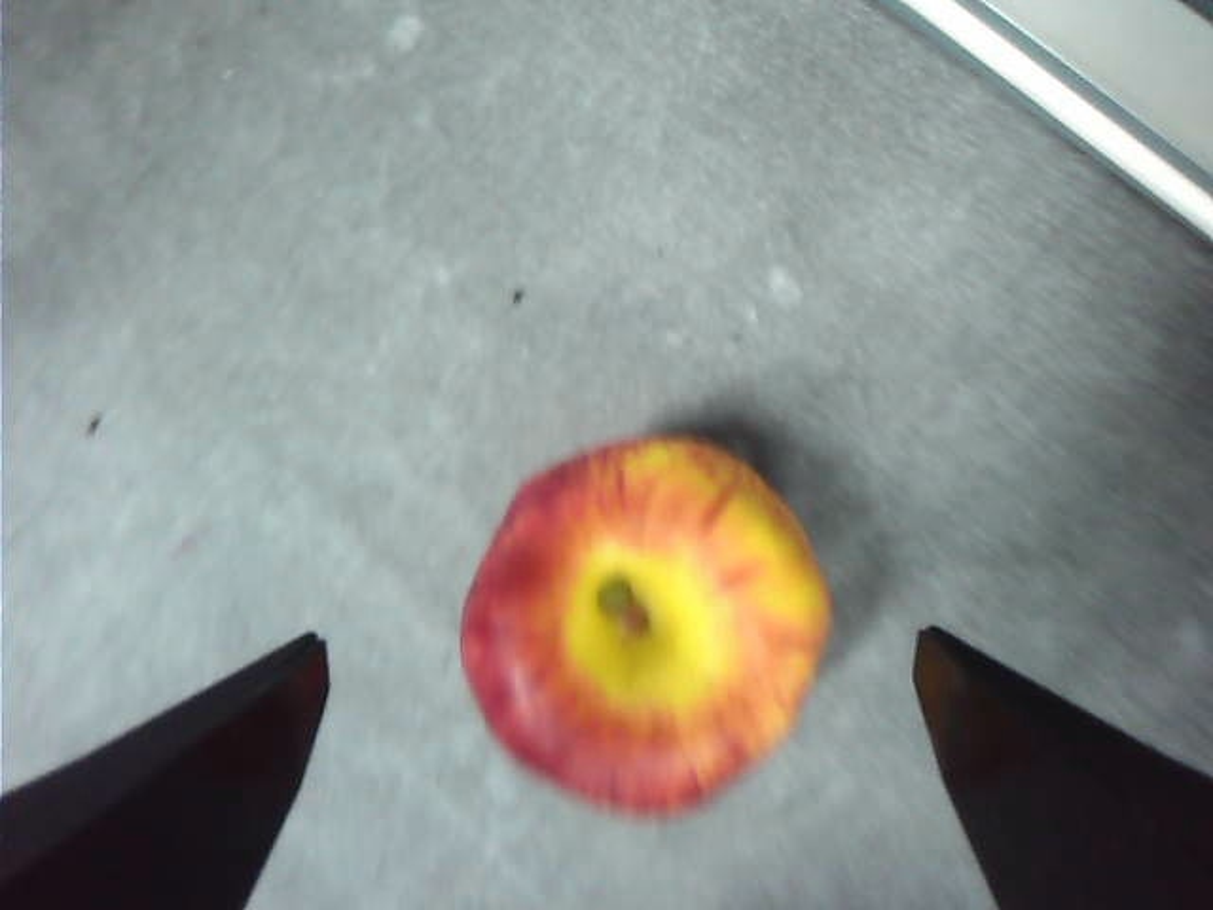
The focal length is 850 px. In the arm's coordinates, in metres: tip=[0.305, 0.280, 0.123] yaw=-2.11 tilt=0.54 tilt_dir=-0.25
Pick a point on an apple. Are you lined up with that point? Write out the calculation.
Apple: pixel (645, 615)
Spot straight below the gripper: (654, 642)
Gap right in the image ≈ -0.002 m
Gap up in the image ≈ 0.005 m
Image right, in the arm's axes = (cos(yaw), sin(yaw)) = (cos(-2.11), sin(-2.11)) = (-0.513, -0.858)
Image up, in the arm's axes = (-sin(yaw), cos(yaw)) = (0.858, -0.513)
Move = gap right × image right + gap up × image up = -0.002 × (-0.513, -0.858) + 0.005 × (0.858, -0.513) = (0.005, -0.001) m
Target = tip + move = (0.305, 0.280) + (0.005, -0.001) = (0.310, 0.279) m
Distance to move = √(0.005² + (-0.001)²) = 0.005 m
Lined up (within 0.02 m)? 0.005 < 0.02, so yes
